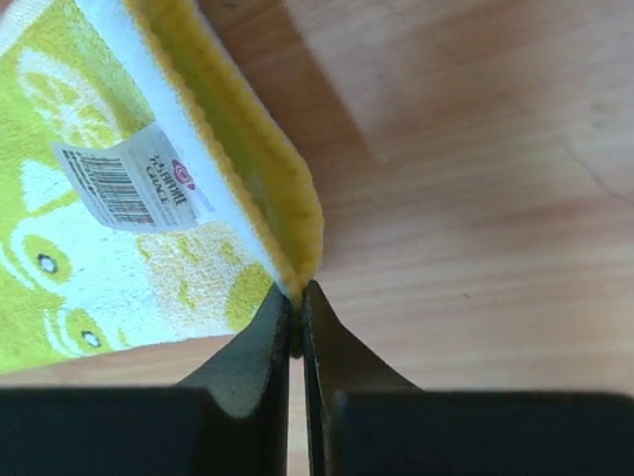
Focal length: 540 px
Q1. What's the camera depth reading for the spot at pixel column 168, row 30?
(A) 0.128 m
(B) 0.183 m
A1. (A) 0.128 m

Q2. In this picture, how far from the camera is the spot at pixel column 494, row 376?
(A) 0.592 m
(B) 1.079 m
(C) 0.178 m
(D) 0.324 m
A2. (C) 0.178 m

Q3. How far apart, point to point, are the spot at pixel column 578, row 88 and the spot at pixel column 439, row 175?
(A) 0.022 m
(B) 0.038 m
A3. (B) 0.038 m

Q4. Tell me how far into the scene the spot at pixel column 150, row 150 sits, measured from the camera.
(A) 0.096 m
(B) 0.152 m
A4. (B) 0.152 m

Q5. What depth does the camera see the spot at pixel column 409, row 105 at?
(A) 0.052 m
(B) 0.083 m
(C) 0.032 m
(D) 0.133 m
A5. (D) 0.133 m

